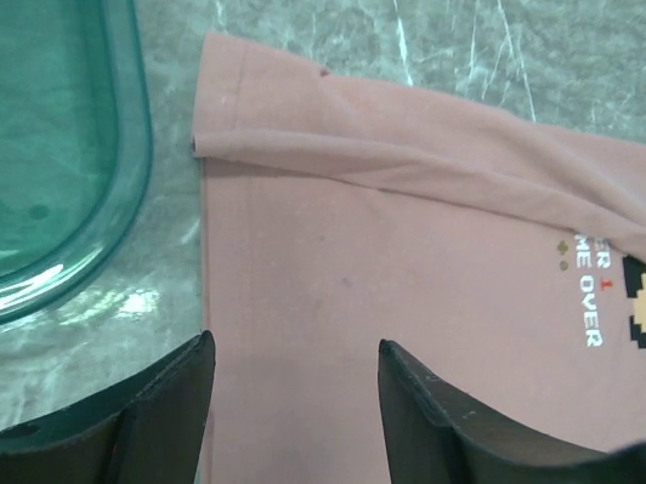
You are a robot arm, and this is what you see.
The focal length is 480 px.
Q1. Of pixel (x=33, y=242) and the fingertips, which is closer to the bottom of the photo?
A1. The fingertips

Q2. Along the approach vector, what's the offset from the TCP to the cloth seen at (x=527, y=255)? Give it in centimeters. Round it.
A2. Approximately 16 cm

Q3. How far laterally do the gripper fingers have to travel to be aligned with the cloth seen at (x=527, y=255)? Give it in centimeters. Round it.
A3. Right: 16 cm

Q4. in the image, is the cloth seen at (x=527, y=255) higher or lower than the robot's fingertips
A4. Higher

